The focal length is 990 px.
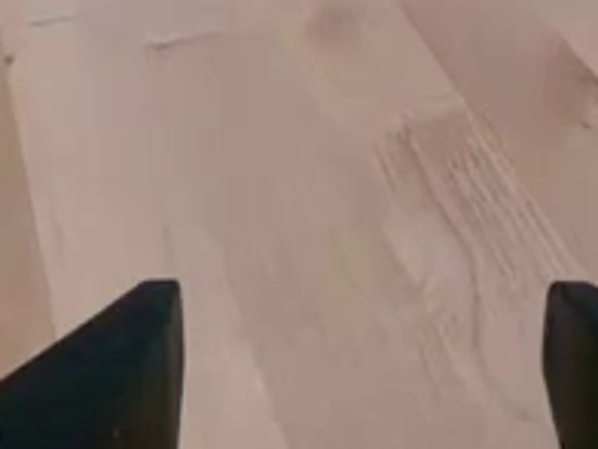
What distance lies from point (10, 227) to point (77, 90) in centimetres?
6.3

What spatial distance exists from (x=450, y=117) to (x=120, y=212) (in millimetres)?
111

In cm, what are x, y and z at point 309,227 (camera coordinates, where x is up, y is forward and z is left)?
(0.0, 28.8, -0.3)

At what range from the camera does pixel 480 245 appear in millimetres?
285

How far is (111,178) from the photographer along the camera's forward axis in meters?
0.30

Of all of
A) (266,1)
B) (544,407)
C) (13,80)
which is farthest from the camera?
(266,1)

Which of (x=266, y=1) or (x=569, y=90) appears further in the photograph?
(x=266, y=1)

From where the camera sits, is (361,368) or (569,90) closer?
(361,368)

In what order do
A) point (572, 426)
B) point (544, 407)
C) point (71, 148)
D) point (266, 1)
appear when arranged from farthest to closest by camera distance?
point (266, 1)
point (71, 148)
point (544, 407)
point (572, 426)

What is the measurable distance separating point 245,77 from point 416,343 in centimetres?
12.1

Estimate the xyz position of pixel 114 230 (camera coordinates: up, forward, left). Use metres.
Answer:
(-0.001, 0.286, 0.053)

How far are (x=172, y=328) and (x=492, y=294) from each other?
0.19 metres

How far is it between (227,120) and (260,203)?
4.0 cm

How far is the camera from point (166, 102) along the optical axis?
326 millimetres

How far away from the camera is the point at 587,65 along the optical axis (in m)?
0.34

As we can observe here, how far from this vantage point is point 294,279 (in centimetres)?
27.5

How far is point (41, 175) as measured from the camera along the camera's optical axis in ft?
0.99

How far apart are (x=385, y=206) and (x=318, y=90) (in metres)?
0.06

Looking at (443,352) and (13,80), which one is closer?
(443,352)

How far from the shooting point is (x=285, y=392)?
25.0 centimetres

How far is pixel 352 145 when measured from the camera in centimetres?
31.4

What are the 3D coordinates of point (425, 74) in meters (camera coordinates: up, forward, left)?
(0.052, 0.339, -0.043)

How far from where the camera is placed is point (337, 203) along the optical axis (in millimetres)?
295
